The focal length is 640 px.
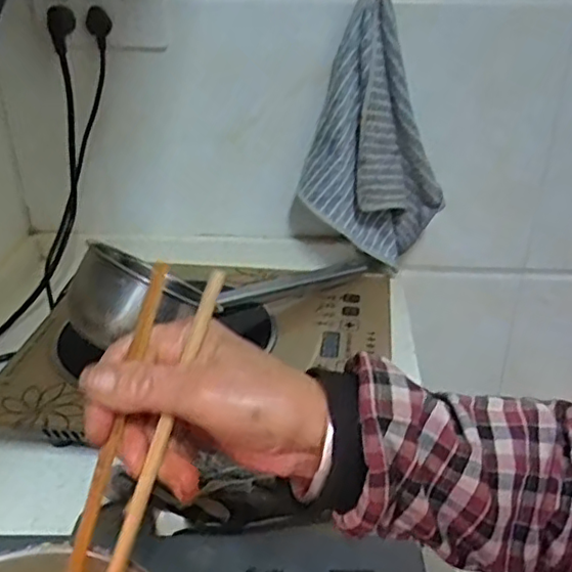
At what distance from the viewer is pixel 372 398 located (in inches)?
11.63

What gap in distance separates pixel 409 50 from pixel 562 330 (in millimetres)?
547

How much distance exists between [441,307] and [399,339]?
0.323 meters

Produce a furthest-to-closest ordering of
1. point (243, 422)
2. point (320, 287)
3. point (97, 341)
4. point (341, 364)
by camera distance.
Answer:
point (320, 287)
point (341, 364)
point (97, 341)
point (243, 422)

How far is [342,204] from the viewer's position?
2.983 feet

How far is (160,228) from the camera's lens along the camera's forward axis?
1046 mm

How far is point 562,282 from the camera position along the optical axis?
1.062 metres

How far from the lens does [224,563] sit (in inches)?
17.77

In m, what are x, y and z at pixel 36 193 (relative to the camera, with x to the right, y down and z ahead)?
(-0.407, -0.149, 1.054)

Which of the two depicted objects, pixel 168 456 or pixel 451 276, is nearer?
pixel 168 456

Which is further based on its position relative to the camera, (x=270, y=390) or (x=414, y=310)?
(x=414, y=310)

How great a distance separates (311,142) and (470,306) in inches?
15.74

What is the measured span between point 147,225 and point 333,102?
0.357 meters

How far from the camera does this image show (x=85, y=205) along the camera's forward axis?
3.446ft

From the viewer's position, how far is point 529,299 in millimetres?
1082

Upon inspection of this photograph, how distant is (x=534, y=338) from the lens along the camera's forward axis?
1127 millimetres

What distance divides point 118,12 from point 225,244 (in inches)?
14.38

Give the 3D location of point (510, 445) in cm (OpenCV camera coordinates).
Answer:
(11.5, 8.2, 32.3)

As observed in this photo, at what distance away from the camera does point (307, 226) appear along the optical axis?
1.007 m

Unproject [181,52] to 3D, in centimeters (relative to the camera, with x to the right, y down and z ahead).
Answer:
(-14.9, -33.2, 93.3)

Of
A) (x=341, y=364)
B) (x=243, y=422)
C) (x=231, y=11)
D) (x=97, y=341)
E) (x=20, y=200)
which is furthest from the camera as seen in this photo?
(x=20, y=200)

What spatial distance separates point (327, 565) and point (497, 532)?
179 mm

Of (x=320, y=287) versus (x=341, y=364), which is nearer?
(x=341, y=364)
